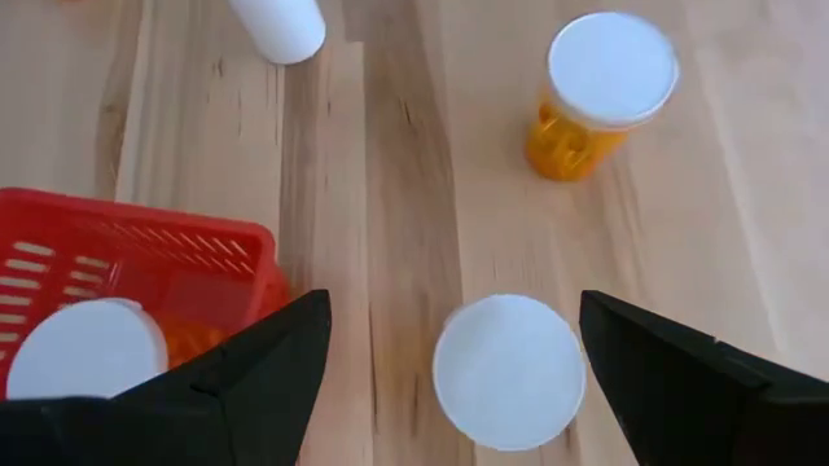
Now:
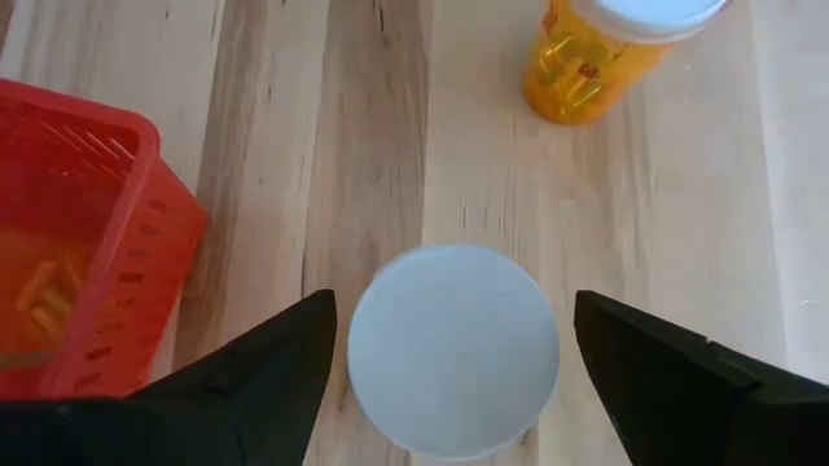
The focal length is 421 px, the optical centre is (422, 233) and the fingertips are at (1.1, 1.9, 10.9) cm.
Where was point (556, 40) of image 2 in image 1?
[546, 120]
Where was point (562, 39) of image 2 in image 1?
[551, 120]
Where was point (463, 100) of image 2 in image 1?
[480, 170]
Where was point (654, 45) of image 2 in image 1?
[619, 131]
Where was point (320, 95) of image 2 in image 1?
[366, 178]
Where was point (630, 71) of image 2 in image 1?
[606, 146]
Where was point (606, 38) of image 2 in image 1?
[583, 127]
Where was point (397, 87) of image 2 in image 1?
[426, 166]
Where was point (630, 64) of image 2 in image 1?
[604, 142]
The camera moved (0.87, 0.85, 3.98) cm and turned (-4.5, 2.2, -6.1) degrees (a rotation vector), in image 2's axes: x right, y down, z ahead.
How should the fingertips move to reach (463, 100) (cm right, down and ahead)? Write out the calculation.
Same point in image 1: (480, 170)
Lens distortion: small
Without the rotation = (480, 170) rotated by (4.5, -2.2, 6.1) degrees = (473, 142)
Disparity in y = 142 - 100 = 42 px
Pixels from centre = 142 - 233 = -91 px
Depth = (focal length * move down - pixels from centre * move ahead) / disparity = (421 * 0.85 - (-91) * 3.98) / 42 = (357.85 - (-362.18)) / 42 = 720.03 / 42 = 17.1 cm
Right of the camera = (x - centre x) * depth / focal length = (463 - 422) * 17.1 / 421 = 1.7 cm
Down from the camera = (y - centre y) * depth / focal length = (100 - 233) * 17.1 / 421 = -5.4 cm
Offset = (right, down, depth) - fingertips = (1.7, -5.4, 17.1) - (1.1, 1.9, 10.9) = (0.6, -7.3, 6.2) cm
Is that point where the fingertips would close? no
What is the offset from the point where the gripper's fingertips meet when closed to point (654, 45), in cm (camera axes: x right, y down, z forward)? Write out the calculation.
Same point in image 1: (619, 131)
Lens distortion: small
Without the rotation = (619, 131) rotated by (4.5, -2.2, 6.1) degrees = (615, 118)
Disparity in y = 118 - 45 = 73 px
Pixels from centre = 118 - 233 = -115 px
Depth = (focal length * move down - pixels from centre * move ahead) / disparity = (421 * 0.85 - (-115) * 3.98) / 73 = (357.85 - (-457.7)) / 73 = 815.55 / 73 = 11.2 cm
Right of the camera = (x - centre x) * depth / focal length = (654 - 422) * 11.2 / 421 = 6.2 cm
Down from the camera = (y - centre y) * depth / focal length = (45 - 233) * 11.2 / 421 = -5.0 cm
Offset = (right, down, depth) - fingertips = (6.2, -5.0, 11.2) - (1.1, 1.9, 10.9) = (5.1, -6.9, 0.3) cm
Is that point where the fingertips would close? no
